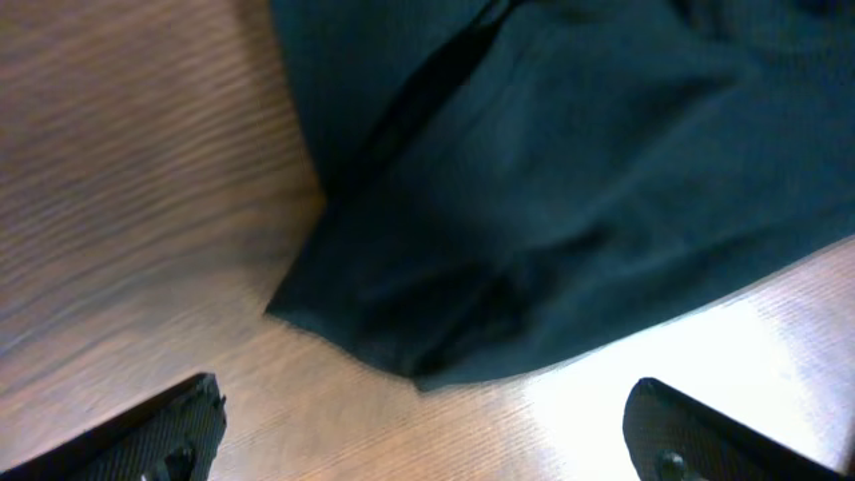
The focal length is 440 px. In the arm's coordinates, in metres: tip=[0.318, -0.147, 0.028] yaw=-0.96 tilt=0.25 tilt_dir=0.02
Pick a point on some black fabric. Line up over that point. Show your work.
Black fabric: at (597, 169)
Spot straight below the gripper: (406, 328)
Error right in the image ~ 0.055 m
Error up in the image ~ 0.047 m
Image right, in the arm's axes = (cos(yaw), sin(yaw)) = (cos(-0.96), sin(-0.96)) = (0.574, -0.819)
Image up, in the arm's axes = (-sin(yaw), cos(yaw)) = (0.819, 0.574)
Move = error right * image right + error up * image up = 0.055 * (0.574, -0.819) + 0.047 * (0.819, 0.574) = (0.070, -0.018) m
Target = tip + move = (0.318, -0.147) + (0.070, -0.018) = (0.388, -0.165) m
Distance to move = sqrt(0.070**2 + (-0.018)**2) = 0.072 m
Lined up to begin with (within 0.02 m)? 0.072 >= 0.02, so no
